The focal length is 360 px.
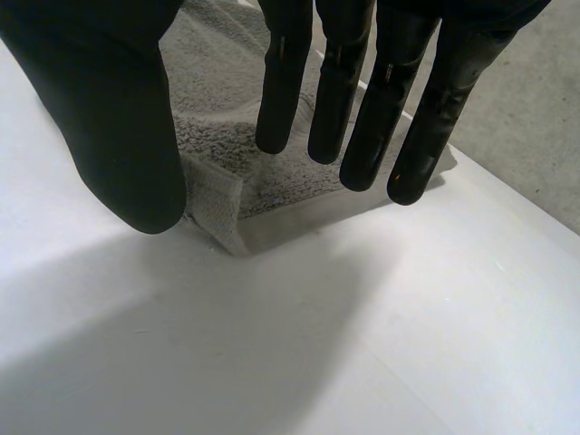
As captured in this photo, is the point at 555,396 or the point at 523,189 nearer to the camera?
the point at 555,396

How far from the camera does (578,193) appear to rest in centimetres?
52.6

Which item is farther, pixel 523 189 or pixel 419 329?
pixel 523 189

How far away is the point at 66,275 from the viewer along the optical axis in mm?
185

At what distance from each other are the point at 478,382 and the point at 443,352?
3.1cm

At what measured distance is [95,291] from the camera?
18.6cm

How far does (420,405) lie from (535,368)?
0.13m

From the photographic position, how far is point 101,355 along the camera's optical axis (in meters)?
0.17

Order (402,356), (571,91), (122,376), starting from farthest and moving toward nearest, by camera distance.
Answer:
(571,91) → (402,356) → (122,376)

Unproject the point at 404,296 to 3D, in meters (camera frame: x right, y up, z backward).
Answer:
(0.090, -0.063, -0.272)

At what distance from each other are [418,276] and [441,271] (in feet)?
0.10

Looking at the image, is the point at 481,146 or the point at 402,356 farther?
the point at 481,146

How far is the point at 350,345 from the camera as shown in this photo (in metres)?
0.23

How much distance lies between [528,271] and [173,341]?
1.194 feet

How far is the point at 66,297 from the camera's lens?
0.18 metres

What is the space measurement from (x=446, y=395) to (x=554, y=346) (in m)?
0.15

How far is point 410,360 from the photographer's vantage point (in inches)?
9.34

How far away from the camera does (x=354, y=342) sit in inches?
9.01

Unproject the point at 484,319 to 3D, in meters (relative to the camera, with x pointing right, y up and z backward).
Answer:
(0.162, -0.086, -0.291)

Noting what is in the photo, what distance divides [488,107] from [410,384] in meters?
0.50

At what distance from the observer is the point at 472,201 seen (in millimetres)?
433

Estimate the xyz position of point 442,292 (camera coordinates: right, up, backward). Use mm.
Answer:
(128, -64, -293)

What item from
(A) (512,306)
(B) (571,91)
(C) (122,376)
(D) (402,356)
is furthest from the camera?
(B) (571,91)
